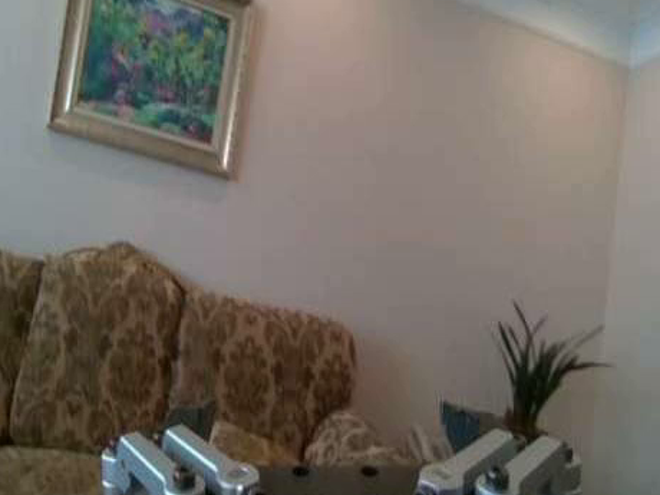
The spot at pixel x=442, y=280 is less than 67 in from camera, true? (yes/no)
No
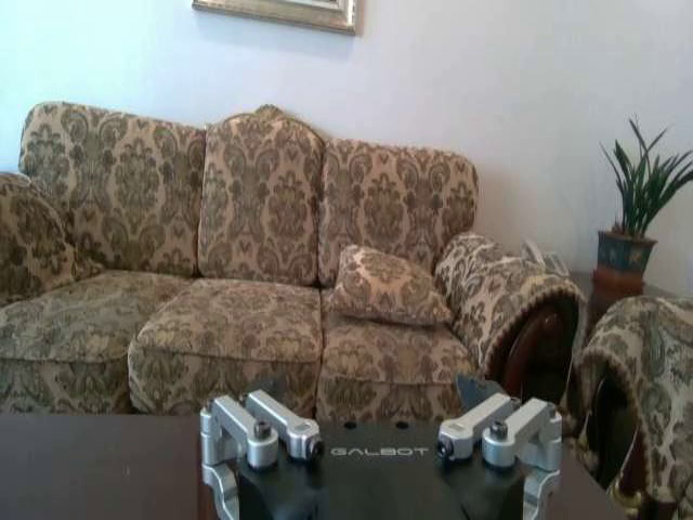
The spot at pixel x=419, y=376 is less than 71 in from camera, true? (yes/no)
Yes
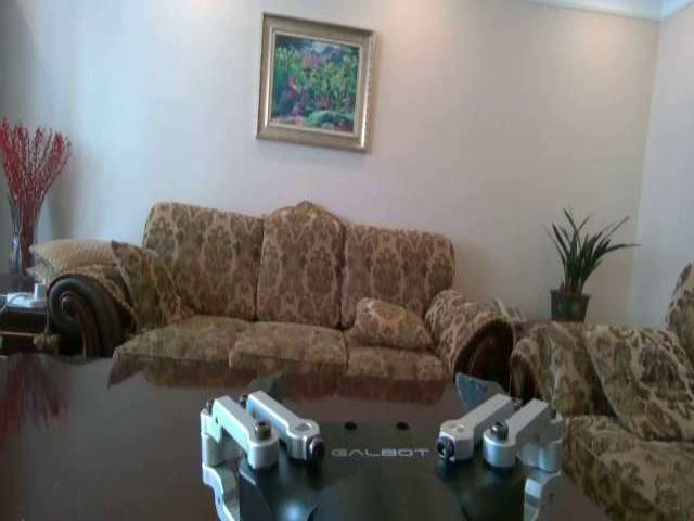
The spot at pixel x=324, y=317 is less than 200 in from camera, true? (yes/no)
Yes
